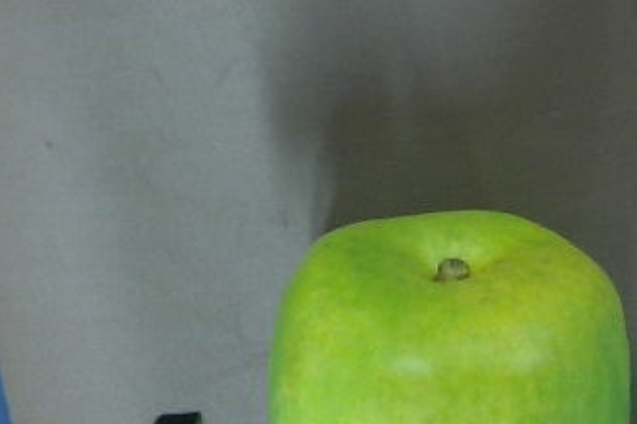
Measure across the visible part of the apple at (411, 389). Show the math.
True span ≈ 7.5 cm
Edges: (271, 389), (628, 389)
Span in the image = 628 - 271 = 357 px
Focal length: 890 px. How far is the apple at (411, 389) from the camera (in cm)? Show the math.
Depth = focal length * true span / span in the image = 890 * 7.5 / 357 = 18.7 cm
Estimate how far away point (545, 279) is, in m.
0.19
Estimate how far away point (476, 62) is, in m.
0.22
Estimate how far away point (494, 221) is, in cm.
20.5
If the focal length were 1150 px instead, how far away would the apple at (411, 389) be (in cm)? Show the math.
Depth = focal length * true span / span in the image = 1150 * 7.5 / 357 = 24.2 cm
